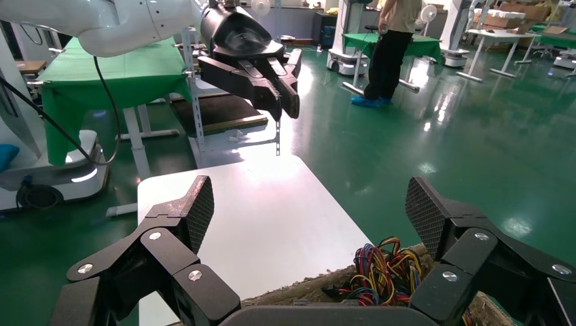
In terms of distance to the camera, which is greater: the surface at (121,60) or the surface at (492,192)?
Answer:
The surface at (492,192).
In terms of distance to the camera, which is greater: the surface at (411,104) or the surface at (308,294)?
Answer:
The surface at (411,104).
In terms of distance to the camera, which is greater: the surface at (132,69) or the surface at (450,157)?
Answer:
The surface at (450,157).
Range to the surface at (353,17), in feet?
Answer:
~13.8 ft.
